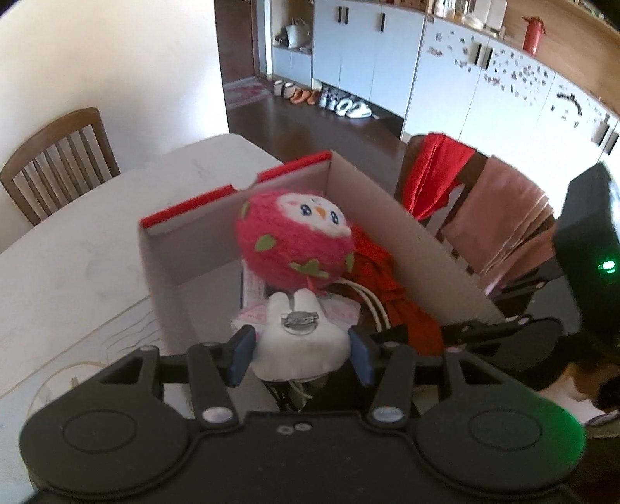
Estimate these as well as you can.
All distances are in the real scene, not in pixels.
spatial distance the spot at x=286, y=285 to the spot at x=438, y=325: 138 millimetres
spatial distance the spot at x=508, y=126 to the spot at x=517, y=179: 1206 millimetres
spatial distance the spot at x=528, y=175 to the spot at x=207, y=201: 1683 millimetres
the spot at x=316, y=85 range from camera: 2164 millimetres
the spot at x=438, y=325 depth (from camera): 231 millimetres
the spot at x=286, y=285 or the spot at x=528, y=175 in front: the spot at x=286, y=285
